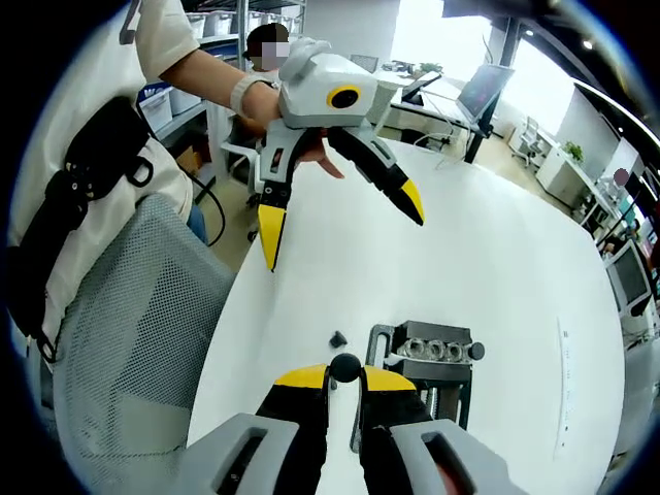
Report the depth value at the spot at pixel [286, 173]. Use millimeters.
161 mm
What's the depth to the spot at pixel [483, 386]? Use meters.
0.203 m
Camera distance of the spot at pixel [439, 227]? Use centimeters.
34.8 cm
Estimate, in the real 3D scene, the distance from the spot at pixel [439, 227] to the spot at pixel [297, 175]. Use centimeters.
28.2 cm
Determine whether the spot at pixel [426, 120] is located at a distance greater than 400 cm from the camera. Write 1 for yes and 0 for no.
0
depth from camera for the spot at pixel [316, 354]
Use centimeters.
22.5 cm
